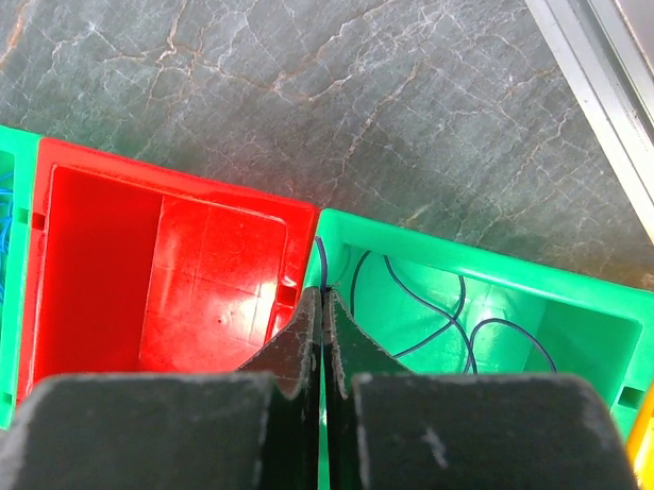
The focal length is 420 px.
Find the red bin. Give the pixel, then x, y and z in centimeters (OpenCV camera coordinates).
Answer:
(161, 269), at (-10.1, 1.5, 25.2)

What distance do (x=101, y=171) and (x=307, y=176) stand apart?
0.102m

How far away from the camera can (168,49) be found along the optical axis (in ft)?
0.771

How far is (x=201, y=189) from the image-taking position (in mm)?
158

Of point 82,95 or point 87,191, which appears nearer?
point 87,191

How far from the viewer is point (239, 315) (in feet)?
0.809

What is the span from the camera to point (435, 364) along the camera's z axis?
223 millimetres

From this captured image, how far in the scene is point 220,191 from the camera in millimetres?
157

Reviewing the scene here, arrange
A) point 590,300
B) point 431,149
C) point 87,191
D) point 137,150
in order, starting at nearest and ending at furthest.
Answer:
point 590,300, point 87,191, point 431,149, point 137,150

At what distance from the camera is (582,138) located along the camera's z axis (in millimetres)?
197

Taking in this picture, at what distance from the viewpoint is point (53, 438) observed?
0.103 feet

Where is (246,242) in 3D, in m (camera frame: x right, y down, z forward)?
(-0.046, -0.001, 0.238)

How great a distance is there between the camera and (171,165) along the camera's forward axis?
0.244 meters

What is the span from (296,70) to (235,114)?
0.041m

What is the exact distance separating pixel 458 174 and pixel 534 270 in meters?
0.080

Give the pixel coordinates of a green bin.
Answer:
(468, 249)

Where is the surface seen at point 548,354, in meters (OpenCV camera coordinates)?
(0.107, 0.053, 0.200)

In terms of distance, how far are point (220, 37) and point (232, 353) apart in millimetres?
181

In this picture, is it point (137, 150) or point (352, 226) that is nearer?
point (352, 226)

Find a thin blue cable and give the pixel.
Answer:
[441,330]
